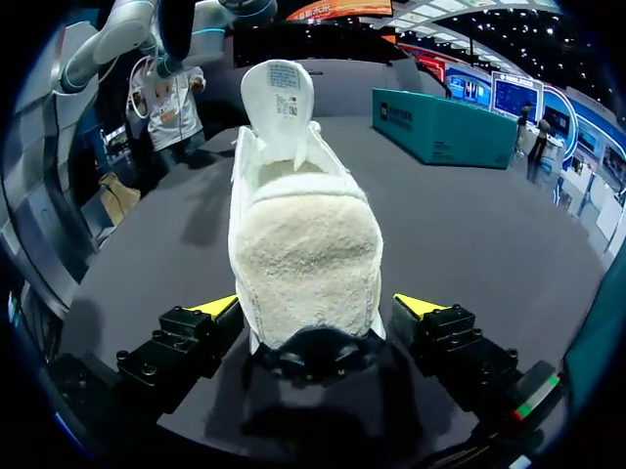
Query: Estimate the camera's range to the spot at <155, 263>. In inches, please. Reply in plain English.
Result: The spot at <155, 263> is at a depth of 7.6 inches.
Query: Is the gap between the camera and the spot at <203, 232> smaller than 4.2 inches? Yes or no?
Result: No
Query: Not the pixel distance, the real one: how far is the spot at <152, 196> from the spot at <408, 245>? In inches, please. Reply in plain English.
Result: The estimated distance from the spot at <408, 245> to the spot at <152, 196> is 18.9 inches.
Query: At what distance from the camera does the spot at <260, 363> appear? In inches, please. Reply in plain English.
Result: The image puts the spot at <260, 363> at a depth of 4.6 inches.
